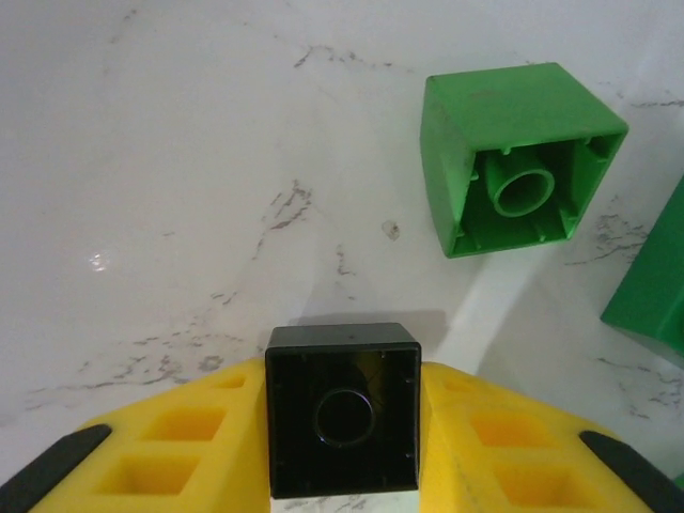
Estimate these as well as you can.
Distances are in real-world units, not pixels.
(1) Could you work out the distance between the point at (125, 266) and the point at (83, 112)?
Solution: ~3.8 cm
(2) Looking at this photo, what's the depth of the point at (469, 290)?
Solution: ~11.0 cm
(3) How far would I have to move to get from the point at (436, 183) to the point at (410, 480) in a straight line?
Solution: ~6.5 cm
(4) How far into the scene is the point at (125, 266), counting from the camera?
Solution: ~10.3 cm
(5) How far into the scene is the point at (661, 372), counting from the camera?
Solution: ~11.6 cm
(6) From the camera, how far is the point at (83, 112)?
Solution: ~10.0 cm
(7) Compute the depth of the point at (410, 480) in camera coordinates.
Solution: ~8.5 cm
